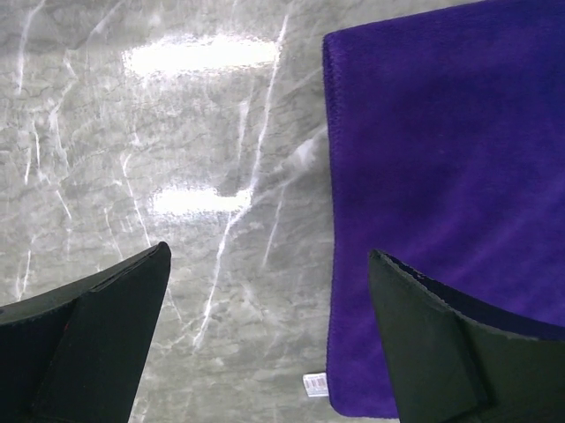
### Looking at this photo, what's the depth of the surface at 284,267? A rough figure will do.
24 centimeters.

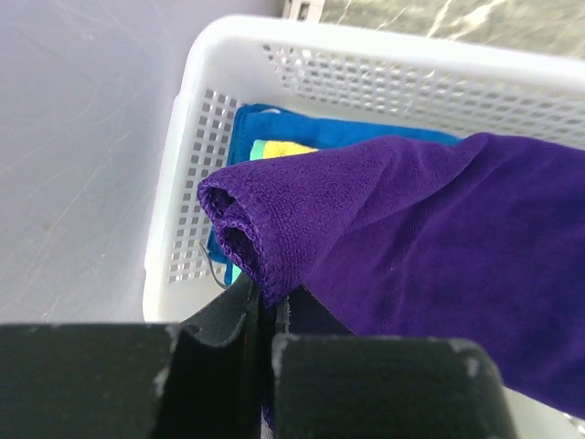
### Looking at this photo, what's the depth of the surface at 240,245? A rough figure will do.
12 centimeters.

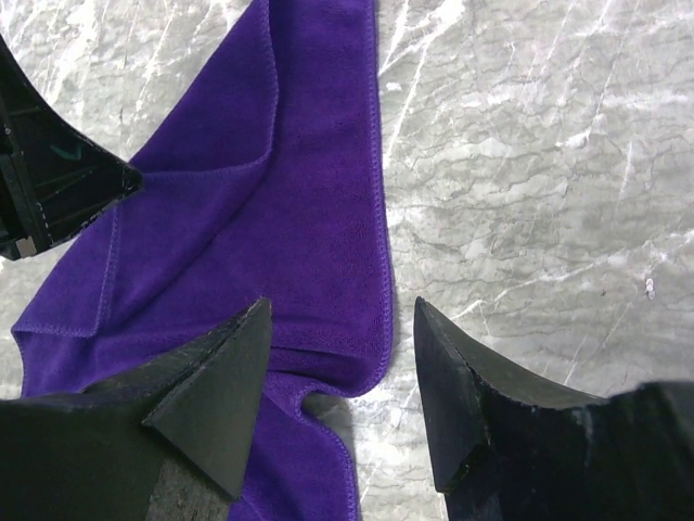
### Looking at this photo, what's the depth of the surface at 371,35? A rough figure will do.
25 centimeters.

